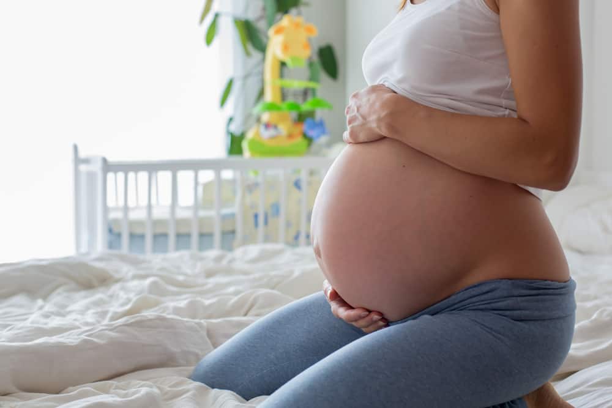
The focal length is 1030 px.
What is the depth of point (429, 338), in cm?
90.7
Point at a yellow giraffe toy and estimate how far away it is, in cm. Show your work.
Location: (280, 122)
Edges: (270, 155), (292, 16)
Size in the image = √((292 - 270)² + (155 - 16)²) = 141 px
Real size ≈ 43.0 cm
Distance from the camera = focal length · real size / size in the image = 1030 · 43.0 / 141 = 314.1 cm
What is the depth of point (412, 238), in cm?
95.9
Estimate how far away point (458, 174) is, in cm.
95.4
